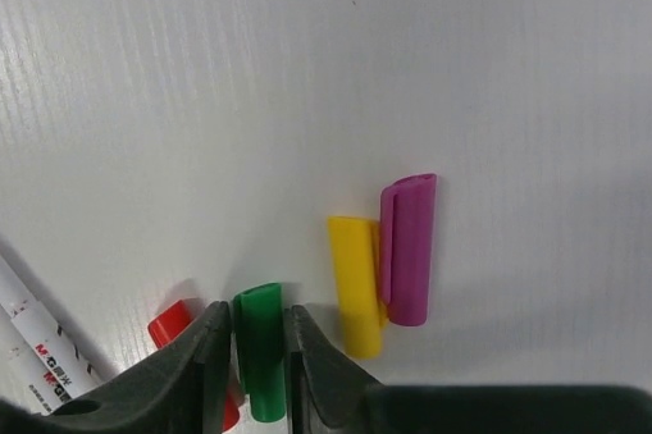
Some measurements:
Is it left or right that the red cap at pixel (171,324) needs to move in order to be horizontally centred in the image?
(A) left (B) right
B
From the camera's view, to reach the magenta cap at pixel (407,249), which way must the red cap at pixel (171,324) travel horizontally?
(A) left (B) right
B
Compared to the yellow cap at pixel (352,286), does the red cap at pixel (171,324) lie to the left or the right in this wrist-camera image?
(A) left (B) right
A
